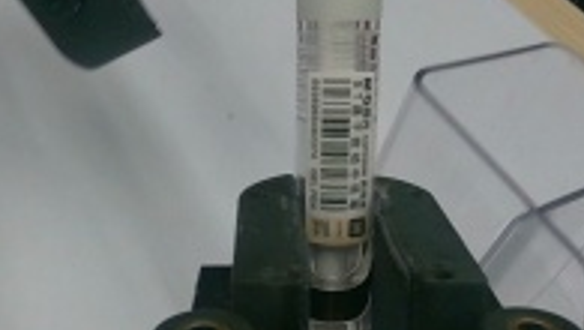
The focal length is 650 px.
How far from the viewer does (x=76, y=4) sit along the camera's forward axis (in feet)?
0.505

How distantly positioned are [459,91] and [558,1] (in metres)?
0.394

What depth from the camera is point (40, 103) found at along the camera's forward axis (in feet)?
0.852

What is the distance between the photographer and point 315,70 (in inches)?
3.47

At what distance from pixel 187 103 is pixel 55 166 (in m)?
0.066

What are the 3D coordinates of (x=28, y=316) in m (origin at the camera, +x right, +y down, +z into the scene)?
(-0.081, 0.047, 0.197)

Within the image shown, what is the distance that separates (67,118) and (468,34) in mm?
239

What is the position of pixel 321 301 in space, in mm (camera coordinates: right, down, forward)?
(4, 19, 92)

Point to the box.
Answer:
(540, 181)

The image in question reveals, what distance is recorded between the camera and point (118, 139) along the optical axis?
0.844 feet

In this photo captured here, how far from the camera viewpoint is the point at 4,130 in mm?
245

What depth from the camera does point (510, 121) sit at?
0.634ft

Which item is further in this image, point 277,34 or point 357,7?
point 277,34

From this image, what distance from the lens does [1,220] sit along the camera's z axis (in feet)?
0.715

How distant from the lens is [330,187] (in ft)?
0.301

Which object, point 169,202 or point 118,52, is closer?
point 118,52

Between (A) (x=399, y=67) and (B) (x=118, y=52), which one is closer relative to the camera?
(B) (x=118, y=52)
